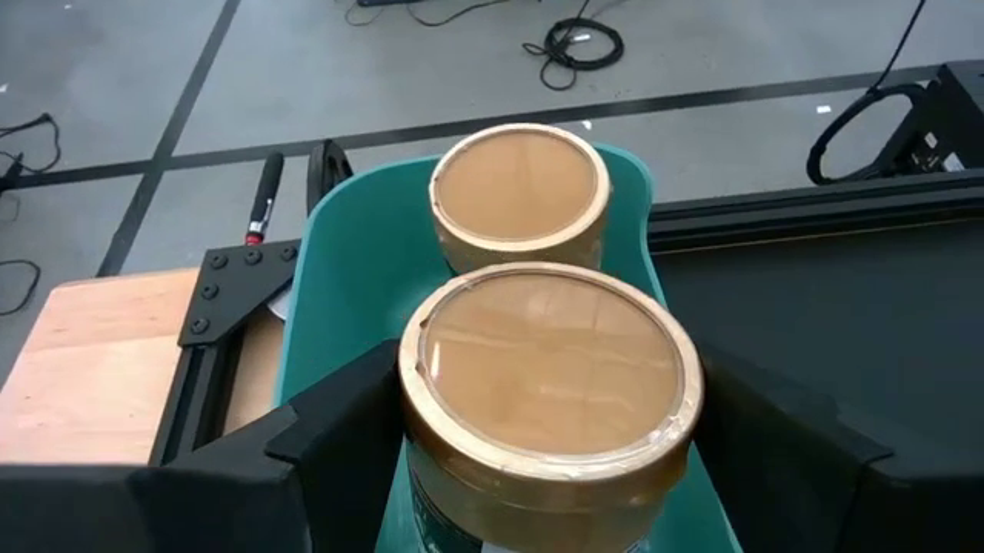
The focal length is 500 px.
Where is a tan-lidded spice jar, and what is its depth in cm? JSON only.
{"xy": [551, 377], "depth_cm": 8.9}
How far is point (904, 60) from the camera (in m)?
1.596
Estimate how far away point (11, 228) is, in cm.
162.2
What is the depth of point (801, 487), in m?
0.067
